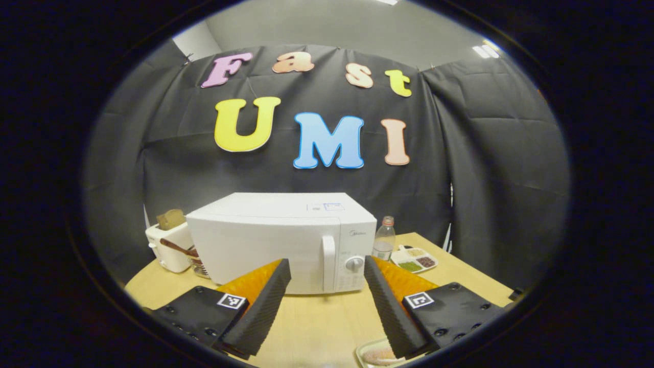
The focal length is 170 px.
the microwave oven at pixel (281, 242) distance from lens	31.0 centimeters.
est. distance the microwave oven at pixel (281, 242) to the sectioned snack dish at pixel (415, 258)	52.9 centimeters.
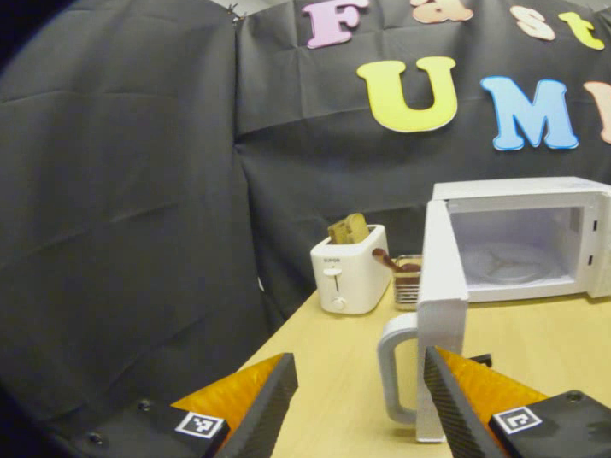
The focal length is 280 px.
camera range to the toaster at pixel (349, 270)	55.4 centimeters.
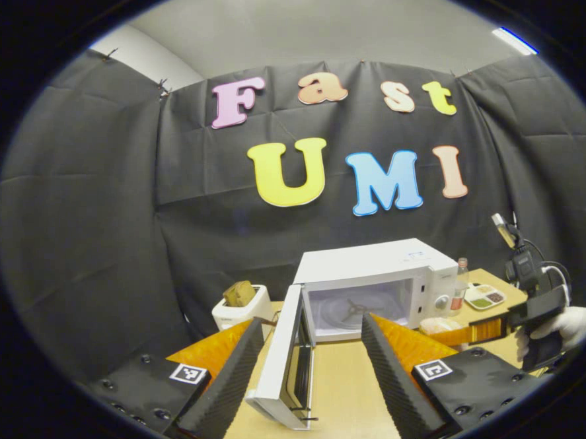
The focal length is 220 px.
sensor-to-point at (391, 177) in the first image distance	88.3 centimeters.
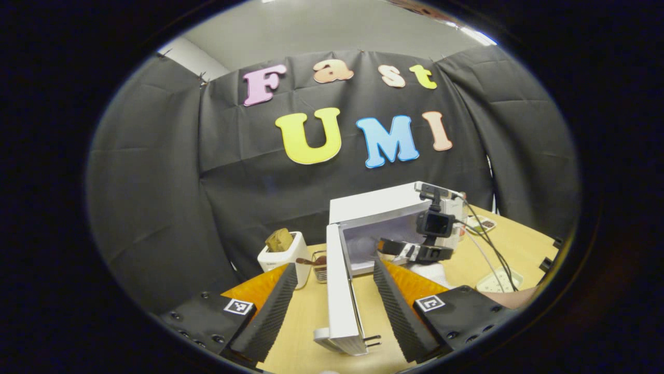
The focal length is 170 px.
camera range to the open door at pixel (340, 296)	18.2 centimeters.
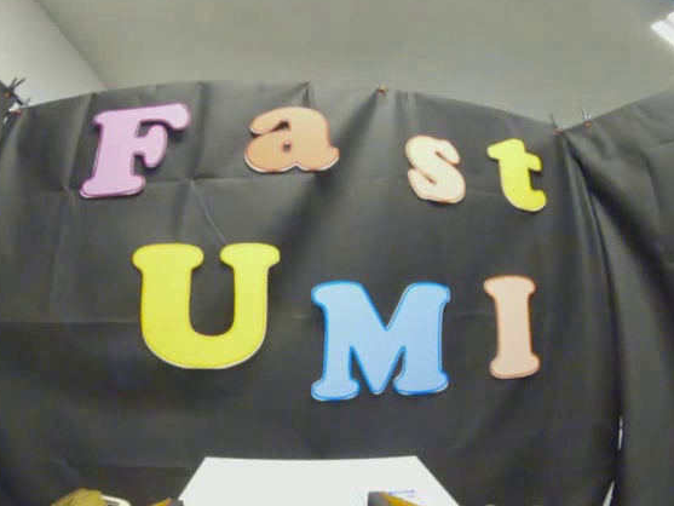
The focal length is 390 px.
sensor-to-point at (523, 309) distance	104.7 centimeters.
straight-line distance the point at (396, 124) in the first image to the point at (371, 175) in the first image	41.0 centimeters.
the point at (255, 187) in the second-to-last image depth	79.0 centimeters.
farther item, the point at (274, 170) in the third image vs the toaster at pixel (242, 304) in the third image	The point at (274, 170) in the third image.
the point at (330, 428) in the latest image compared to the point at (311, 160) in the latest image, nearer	The point at (330, 428) in the latest image.
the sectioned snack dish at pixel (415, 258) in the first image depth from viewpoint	51.9 centimeters.
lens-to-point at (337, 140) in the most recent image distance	112.8 centimeters.
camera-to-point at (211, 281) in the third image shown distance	91.3 centimeters.
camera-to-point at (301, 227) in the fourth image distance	84.6 centimeters.
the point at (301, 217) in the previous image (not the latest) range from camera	84.0 centimeters.
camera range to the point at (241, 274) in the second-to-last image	82.1 centimeters.
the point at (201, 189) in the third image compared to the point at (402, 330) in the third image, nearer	The point at (402, 330) in the third image.
